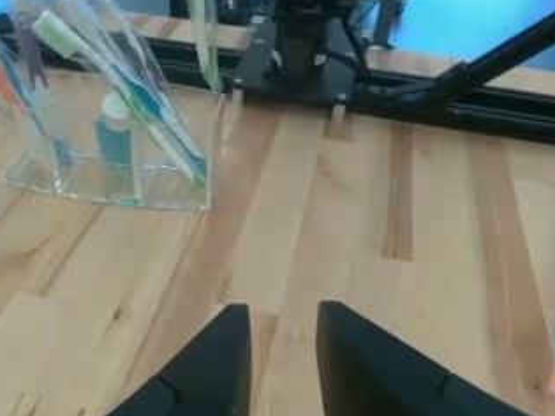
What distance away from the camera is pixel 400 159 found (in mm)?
546

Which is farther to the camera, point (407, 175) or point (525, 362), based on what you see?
point (407, 175)

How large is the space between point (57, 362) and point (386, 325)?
212mm

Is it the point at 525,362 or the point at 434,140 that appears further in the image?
the point at 434,140

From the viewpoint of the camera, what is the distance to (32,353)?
33.7cm

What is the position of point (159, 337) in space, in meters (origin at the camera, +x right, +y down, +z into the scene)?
(-0.076, 0.082, 0.357)

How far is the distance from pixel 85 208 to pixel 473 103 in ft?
1.345

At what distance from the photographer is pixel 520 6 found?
3.228m

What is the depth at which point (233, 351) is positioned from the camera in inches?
3.22

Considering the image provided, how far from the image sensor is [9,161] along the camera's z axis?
18.94 inches

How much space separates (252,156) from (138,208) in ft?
0.414

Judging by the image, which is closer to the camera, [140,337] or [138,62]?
[140,337]

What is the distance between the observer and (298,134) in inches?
22.25

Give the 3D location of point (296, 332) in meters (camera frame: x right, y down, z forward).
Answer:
(0.012, 0.081, 0.371)

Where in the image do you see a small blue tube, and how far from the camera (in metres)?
[117, 136], 0.428 metres

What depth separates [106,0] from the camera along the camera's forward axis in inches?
14.40

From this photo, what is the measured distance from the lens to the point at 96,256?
1.334 feet

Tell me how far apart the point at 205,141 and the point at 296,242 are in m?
0.157
